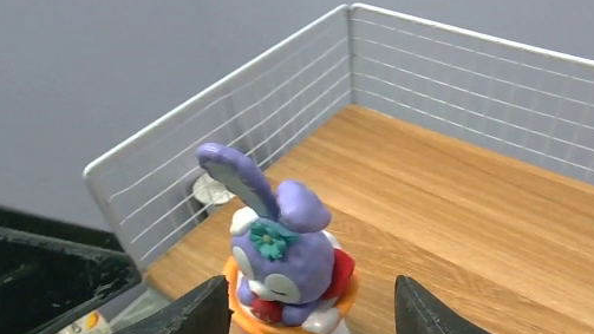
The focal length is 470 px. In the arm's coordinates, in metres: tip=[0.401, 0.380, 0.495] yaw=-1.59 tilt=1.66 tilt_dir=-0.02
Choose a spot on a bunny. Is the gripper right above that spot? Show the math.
Bunny: pixel (295, 268)
Going straight down, the gripper lands at: (309, 287)
Error right in the picture ~ -0.003 m
Error up in the picture ~ 0.000 m
Picture right, in the arm's axes = (cos(yaw), sin(yaw)) = (cos(-1.59), sin(-1.59)) = (-0.019, -1.000)
Picture up, in the arm's axes = (-sin(yaw), cos(yaw)) = (1.000, -0.019)
Move = error right * picture right + error up * picture up = -0.003 * (-0.019, -1.000) + 0.000 * (1.000, -0.019) = (0.000, 0.003) m
New position = tip + move = (0.401, 0.380) + (0.000, 0.003) = (0.401, 0.383) m
Length of the move = sqrt(0.000**2 + 0.003**2) = 0.003 m
Lined up (within 0.02 m)? 0.003 < 0.02, so yes
